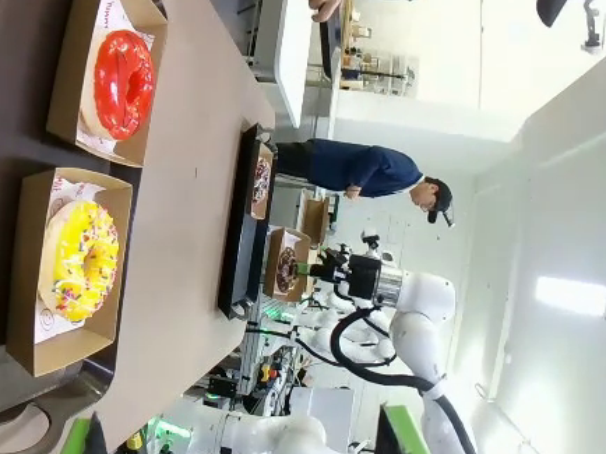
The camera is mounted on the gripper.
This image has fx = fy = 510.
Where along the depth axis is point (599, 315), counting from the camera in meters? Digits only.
2.75
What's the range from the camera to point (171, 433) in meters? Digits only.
1.06
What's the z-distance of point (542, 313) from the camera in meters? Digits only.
3.57
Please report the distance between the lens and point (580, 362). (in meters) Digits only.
2.86
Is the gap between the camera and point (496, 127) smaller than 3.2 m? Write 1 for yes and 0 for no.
0
